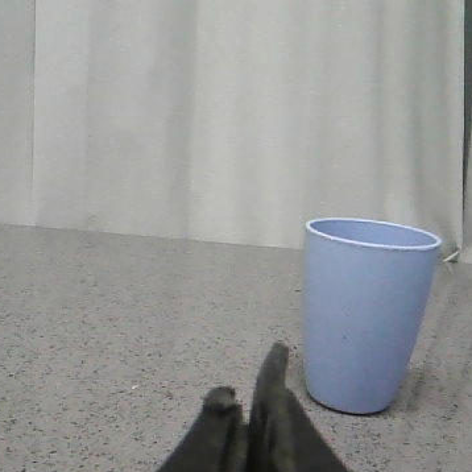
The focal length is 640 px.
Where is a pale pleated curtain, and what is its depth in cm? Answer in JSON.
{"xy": [165, 118], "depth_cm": 74.6}
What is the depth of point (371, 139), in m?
0.77
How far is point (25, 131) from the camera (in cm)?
74.2
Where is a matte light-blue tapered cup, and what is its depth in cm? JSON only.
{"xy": [365, 313], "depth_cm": 35.5}
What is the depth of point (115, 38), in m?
0.72
